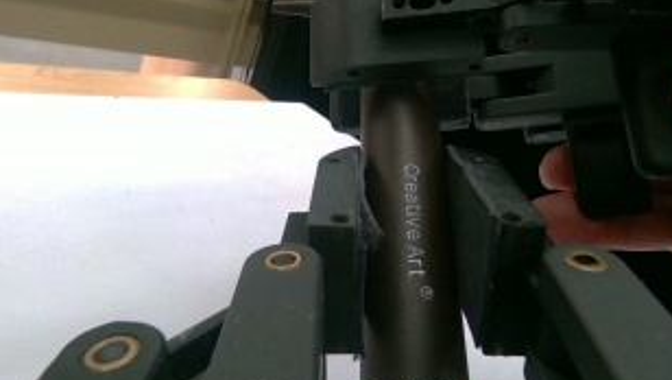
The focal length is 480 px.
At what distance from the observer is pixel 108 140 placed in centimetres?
30.0

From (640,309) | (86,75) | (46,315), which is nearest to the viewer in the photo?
(640,309)

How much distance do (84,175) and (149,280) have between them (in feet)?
0.286

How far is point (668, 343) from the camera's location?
0.177ft

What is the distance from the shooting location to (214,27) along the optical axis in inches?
70.42

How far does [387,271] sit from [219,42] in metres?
1.902

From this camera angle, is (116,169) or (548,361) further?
(116,169)

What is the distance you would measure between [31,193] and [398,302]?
0.714 ft

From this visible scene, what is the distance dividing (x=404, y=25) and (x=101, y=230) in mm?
190

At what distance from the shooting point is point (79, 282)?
19.5cm

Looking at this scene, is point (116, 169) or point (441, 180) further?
point (116, 169)

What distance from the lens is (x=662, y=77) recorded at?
0.356 feet

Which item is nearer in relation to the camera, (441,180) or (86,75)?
(441,180)

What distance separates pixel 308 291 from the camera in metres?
0.065

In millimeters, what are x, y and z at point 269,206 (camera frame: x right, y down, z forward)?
(-41, 10, 298)

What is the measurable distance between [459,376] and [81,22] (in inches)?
65.88

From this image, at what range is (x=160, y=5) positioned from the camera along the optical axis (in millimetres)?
1593

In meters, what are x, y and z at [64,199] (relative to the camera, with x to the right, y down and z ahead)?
(-0.133, 0.005, 0.237)

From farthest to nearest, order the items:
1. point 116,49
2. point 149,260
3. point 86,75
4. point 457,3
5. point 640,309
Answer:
point 116,49 > point 86,75 > point 149,260 > point 457,3 > point 640,309

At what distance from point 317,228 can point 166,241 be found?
181 mm

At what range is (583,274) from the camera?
6.7cm

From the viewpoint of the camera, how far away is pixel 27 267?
0.193 meters

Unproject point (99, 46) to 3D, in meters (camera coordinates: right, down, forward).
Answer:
(-0.756, -0.457, 1.533)
